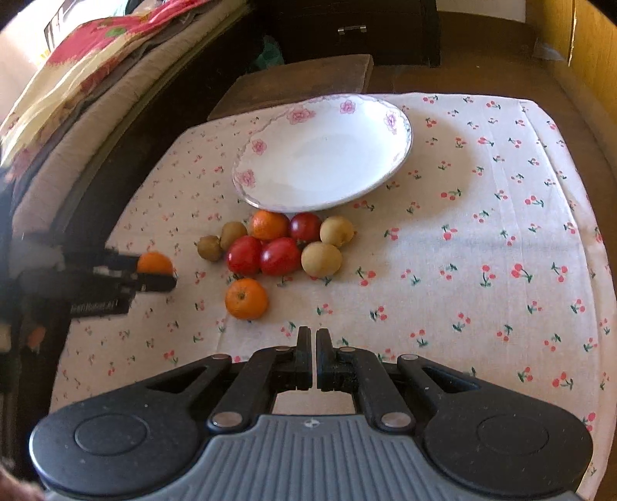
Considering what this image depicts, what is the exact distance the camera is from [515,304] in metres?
0.166

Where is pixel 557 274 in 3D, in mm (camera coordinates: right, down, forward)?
(189, 5, 159)

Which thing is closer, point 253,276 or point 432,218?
point 432,218

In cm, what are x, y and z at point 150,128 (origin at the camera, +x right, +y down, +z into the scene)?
(-30.0, -25.9, 42.8)

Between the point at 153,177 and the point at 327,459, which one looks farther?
the point at 153,177

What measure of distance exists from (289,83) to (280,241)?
1.107 feet

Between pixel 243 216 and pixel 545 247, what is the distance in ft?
0.932

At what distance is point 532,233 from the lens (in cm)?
18.0

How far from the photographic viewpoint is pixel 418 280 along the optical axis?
7.90 inches

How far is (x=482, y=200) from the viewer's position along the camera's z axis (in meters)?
0.211

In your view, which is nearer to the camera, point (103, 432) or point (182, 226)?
point (103, 432)

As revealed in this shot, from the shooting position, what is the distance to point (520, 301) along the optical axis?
16.6 cm

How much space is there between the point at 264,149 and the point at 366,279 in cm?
18.9

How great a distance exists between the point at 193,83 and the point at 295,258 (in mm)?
551

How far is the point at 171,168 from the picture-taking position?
386mm

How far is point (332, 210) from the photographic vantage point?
254mm

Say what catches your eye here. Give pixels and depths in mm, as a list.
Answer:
- floral plate (399,154): 226 mm

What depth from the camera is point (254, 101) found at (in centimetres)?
41.1
